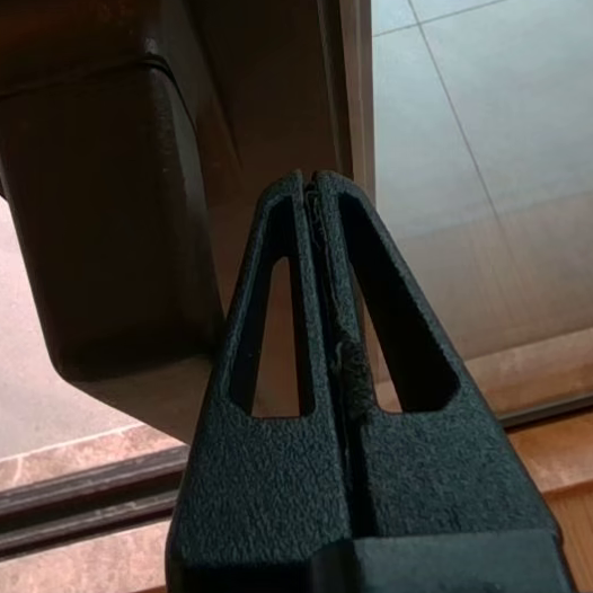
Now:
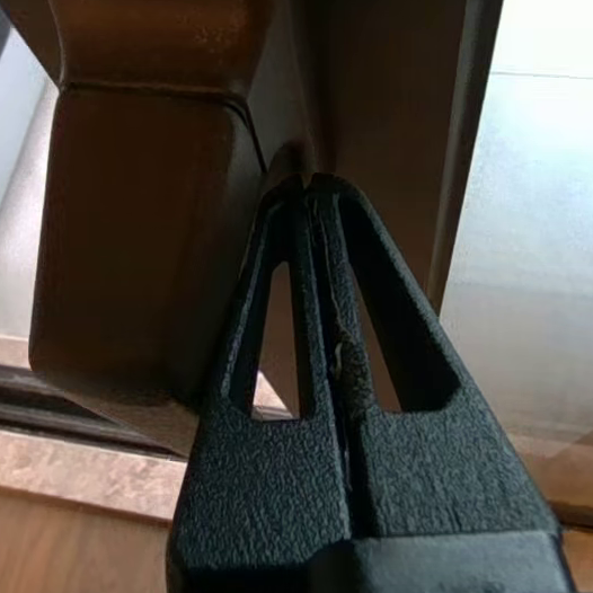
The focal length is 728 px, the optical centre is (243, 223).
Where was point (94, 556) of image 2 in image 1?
out of view
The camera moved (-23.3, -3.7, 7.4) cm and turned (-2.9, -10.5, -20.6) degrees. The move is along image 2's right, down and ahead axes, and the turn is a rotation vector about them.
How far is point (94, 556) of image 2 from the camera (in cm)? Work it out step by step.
In image 1: out of view, so can't triangulate
Estimated depth ≈ 116.7 cm
